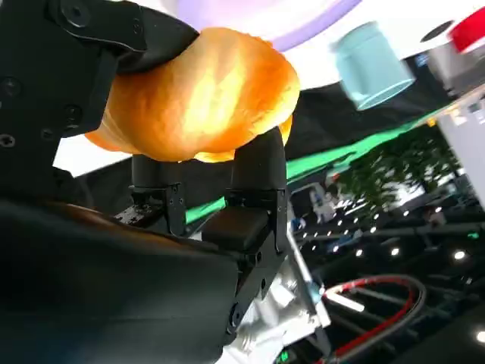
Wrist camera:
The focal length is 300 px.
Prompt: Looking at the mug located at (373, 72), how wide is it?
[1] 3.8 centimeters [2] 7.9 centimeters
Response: 2

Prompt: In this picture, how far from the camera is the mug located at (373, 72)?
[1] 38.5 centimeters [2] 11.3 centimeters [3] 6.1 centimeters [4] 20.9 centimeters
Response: 1

